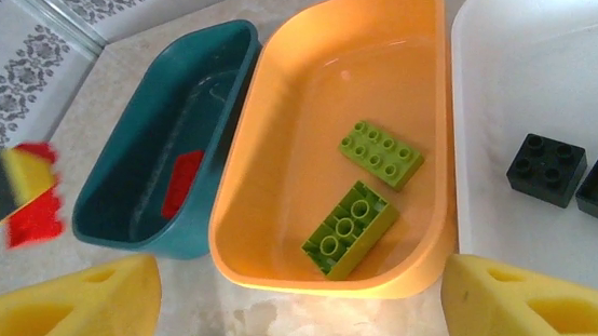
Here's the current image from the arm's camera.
If the camera pans left, will the teal tray @ (182, 110) drift toward the middle of the frame? Yes
Which direction, left or right, would you tug the teal tray @ (182, 110) to get it nearer the middle of the image? Right
